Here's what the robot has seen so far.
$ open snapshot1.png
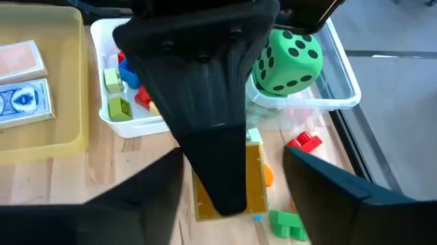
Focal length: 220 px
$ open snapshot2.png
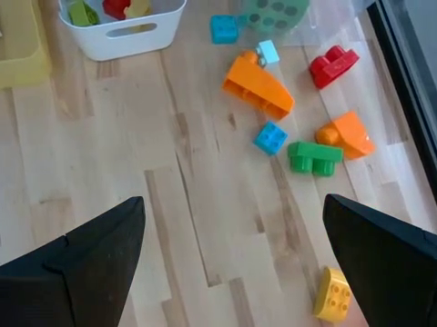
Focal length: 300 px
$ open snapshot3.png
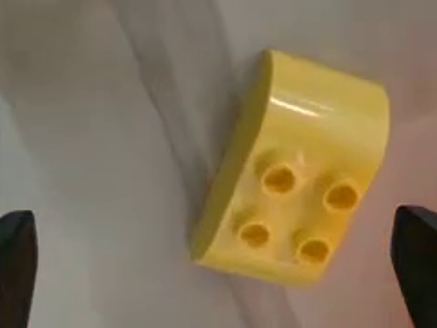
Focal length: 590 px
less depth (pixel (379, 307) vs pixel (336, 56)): pixel (336, 56)
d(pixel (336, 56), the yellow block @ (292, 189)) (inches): 1.5
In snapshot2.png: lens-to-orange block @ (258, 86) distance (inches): 15.1
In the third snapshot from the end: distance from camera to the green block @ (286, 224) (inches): 13.6
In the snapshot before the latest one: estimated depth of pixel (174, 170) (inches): 14.6
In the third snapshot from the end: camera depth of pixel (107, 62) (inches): 16.0
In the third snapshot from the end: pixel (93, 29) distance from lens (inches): 14.0
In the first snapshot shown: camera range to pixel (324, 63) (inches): 15.8
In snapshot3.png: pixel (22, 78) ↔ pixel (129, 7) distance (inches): 1.3
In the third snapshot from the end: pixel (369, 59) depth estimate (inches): 81.9
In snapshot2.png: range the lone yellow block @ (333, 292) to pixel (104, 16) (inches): 18.0
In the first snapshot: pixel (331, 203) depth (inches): 2.7
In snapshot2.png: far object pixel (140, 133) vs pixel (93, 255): pixel (140, 133)
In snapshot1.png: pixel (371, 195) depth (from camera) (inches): 2.4
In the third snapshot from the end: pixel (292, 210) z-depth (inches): 15.3
